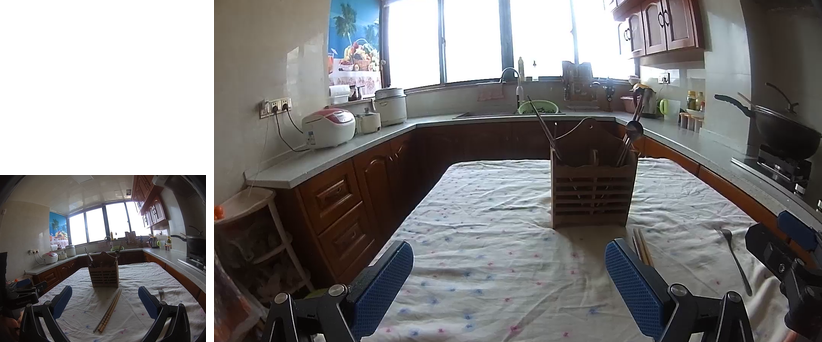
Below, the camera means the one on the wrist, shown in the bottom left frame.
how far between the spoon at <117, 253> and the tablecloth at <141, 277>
21.9 cm

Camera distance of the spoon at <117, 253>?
That's 37.4 cm.

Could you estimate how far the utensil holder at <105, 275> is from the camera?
Maybe 39.0 cm.

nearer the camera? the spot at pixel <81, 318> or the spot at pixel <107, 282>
The closer one is the spot at pixel <81, 318>.

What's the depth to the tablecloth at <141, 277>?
About 43.6 cm from the camera.

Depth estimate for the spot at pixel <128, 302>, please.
Roughly 26.9 cm from the viewpoint.

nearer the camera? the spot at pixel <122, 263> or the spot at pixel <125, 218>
The spot at pixel <122, 263>.

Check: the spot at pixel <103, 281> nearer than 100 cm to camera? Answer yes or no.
Yes

